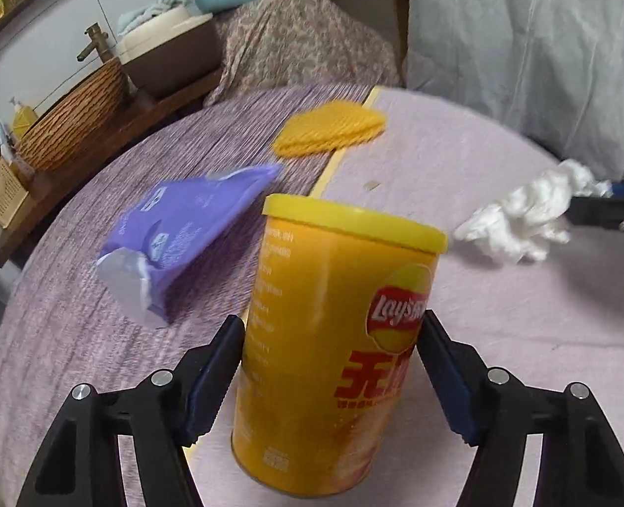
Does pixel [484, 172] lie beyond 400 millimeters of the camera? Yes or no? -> No
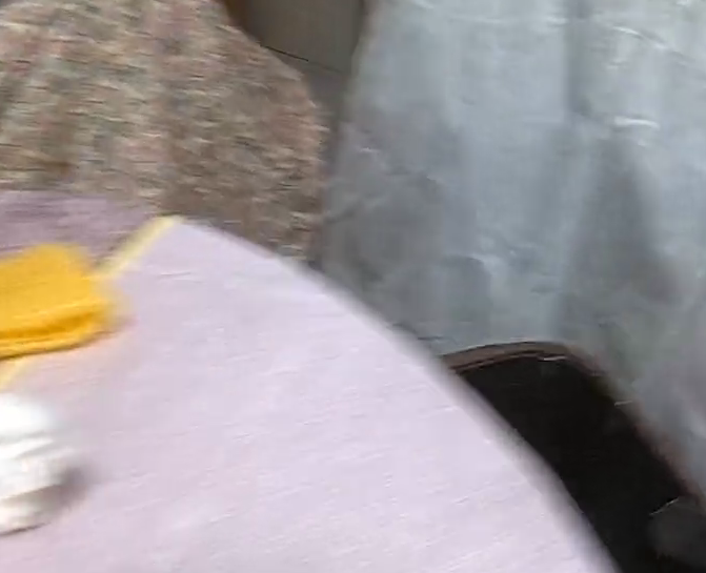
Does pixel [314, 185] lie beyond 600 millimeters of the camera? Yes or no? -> Yes
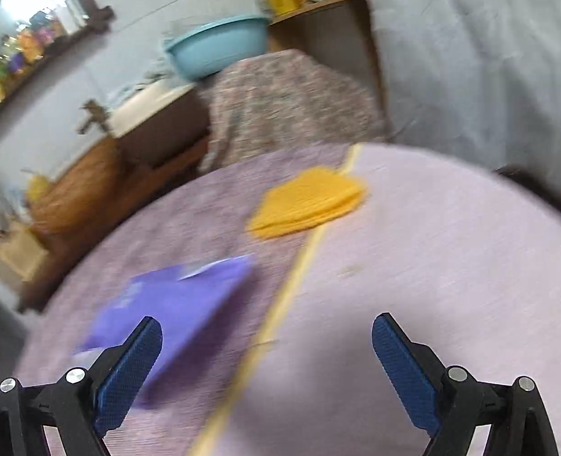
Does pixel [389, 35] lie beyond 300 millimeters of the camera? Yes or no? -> Yes
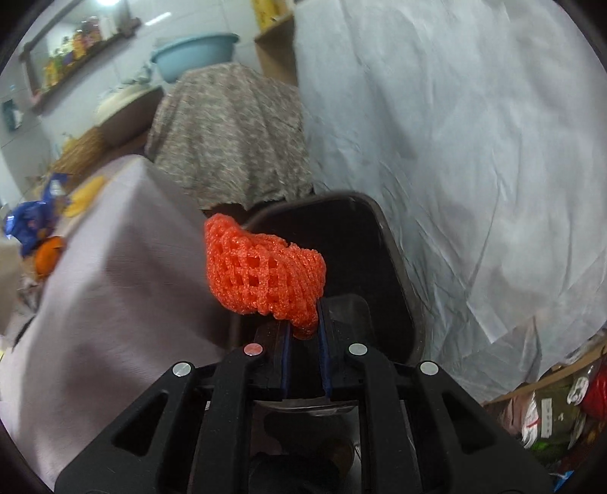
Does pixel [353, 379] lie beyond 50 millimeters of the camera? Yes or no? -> Yes
